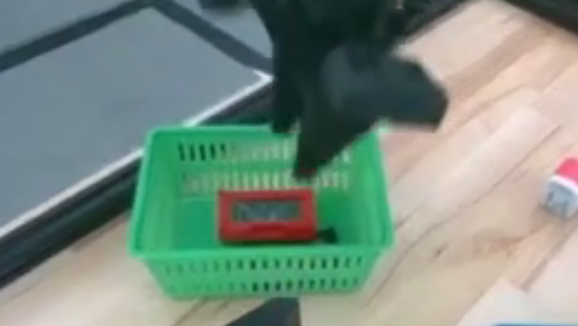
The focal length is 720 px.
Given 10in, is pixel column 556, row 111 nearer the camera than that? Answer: No.
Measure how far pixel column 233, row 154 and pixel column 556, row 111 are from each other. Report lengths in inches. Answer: ~11.7in.
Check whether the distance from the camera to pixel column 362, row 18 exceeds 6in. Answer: Yes.
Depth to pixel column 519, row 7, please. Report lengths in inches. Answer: ~29.4in.
